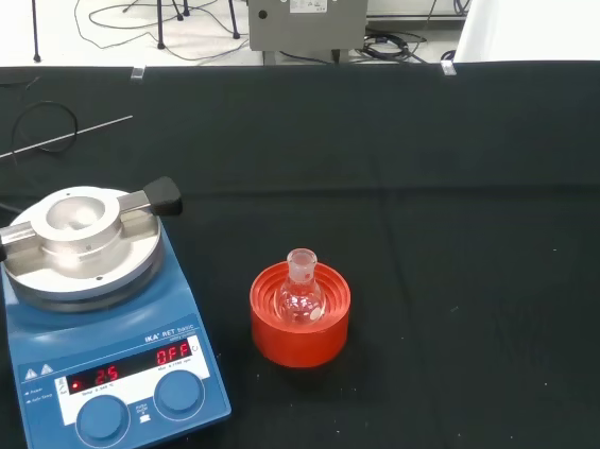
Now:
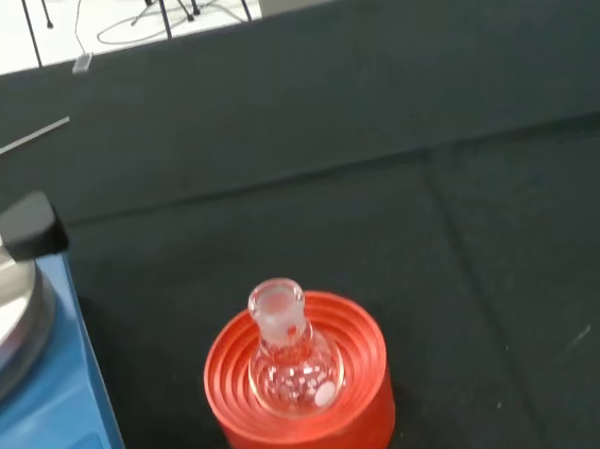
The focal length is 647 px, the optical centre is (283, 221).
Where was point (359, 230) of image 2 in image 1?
[336, 233]
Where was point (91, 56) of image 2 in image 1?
[144, 68]
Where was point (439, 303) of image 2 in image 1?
[378, 282]
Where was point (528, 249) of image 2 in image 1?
[433, 261]
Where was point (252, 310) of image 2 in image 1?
[288, 261]
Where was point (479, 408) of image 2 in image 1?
[392, 338]
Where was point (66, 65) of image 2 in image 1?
[125, 70]
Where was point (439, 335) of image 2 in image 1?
[375, 299]
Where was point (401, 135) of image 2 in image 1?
[369, 177]
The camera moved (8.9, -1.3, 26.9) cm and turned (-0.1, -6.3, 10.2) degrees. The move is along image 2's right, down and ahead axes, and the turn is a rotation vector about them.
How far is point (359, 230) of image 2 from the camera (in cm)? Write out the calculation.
Same point in image 1: (336, 233)
Lens distortion: small
Without the rotation = (336, 233) rotated by (0.1, 6.3, -10.2) degrees = (409, 216)
Disparity in x = 409 - 359 = 50 px
Pixels from centre = 409 - 283 = 126 px
Depth = (focal length * move right - pixels from centre * move ahead) / disparity = (647 * 8.9 - 126 * 26.9) / 50 = (5758.3 - 3389.4) / 50 = 2368.9 / 50 = 47.4 cm
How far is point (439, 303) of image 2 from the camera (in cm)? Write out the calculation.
Same point in image 1: (378, 282)
Lens distortion: small
Without the rotation = (378, 282) rotated by (0.1, 6.3, -10.2) degrees = (461, 258)
Disparity in y = 258 - 303 = -45 px
Pixels from centre = 258 - 221 = 37 px
Depth = (focal length * move down - pixels from centre * move ahead) / disparity = (647 * (-1.3) - 37 * 26.9) / (-45) = (-841.1 - 995.3) / (-45) = -1836.4 / (-45) = 40.8 cm
